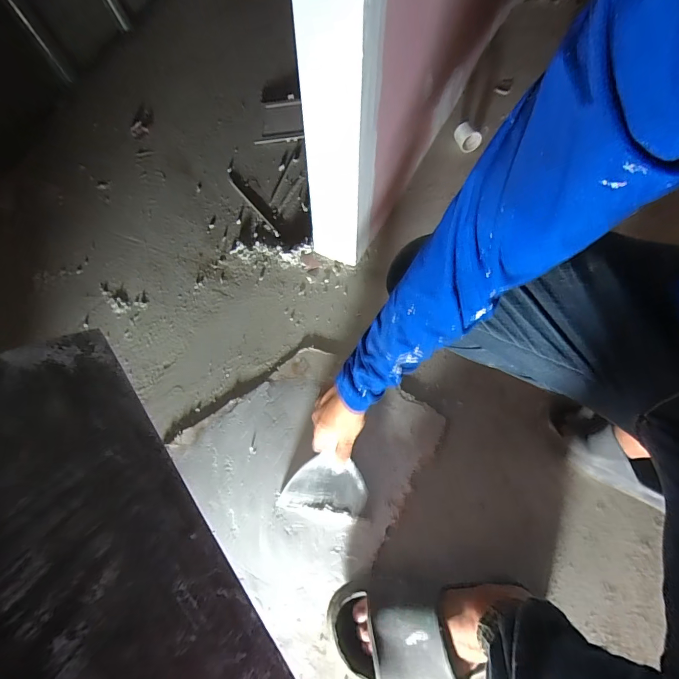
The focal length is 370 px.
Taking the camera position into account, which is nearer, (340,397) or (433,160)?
(340,397)

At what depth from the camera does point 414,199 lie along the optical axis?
3.154ft

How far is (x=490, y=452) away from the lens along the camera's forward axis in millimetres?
617

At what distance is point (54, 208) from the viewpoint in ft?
3.202

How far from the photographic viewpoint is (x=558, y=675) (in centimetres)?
23.3

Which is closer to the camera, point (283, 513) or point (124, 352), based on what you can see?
point (283, 513)

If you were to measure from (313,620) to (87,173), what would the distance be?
1290 mm

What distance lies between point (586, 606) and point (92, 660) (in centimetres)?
67.6

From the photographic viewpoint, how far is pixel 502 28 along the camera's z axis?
1.565 m

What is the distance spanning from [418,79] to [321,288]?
0.486m

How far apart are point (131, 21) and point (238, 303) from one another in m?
2.010

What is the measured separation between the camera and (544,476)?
1.949ft

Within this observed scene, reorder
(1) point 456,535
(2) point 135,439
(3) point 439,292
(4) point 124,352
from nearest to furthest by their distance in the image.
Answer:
(2) point 135,439, (3) point 439,292, (1) point 456,535, (4) point 124,352

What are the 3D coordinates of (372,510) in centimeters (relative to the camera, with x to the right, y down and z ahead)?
(5.2, 26.7, 57.2)

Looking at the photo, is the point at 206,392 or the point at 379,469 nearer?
the point at 379,469

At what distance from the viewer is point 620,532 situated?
561 millimetres

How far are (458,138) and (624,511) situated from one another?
98.7 cm

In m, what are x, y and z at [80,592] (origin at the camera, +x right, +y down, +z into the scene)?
(-0.055, 0.054, 0.078)

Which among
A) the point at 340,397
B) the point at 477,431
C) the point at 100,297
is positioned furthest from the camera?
the point at 100,297

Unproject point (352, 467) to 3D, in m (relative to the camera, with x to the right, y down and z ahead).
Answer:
(0.020, 0.201, 0.573)

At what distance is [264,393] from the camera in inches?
26.69

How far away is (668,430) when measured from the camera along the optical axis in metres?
0.317

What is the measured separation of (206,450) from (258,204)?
0.668m
